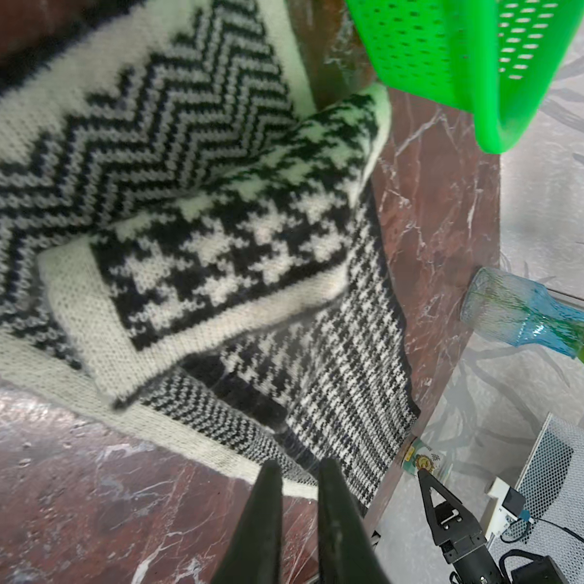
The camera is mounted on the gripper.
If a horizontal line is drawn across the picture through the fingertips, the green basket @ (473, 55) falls above it.
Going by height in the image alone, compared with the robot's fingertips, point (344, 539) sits lower.
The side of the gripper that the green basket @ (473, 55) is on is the right.
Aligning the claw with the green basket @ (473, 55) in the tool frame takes 7.5 centimeters right and 10.9 centimeters up.
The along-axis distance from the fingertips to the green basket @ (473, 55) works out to 10.8 centimeters.
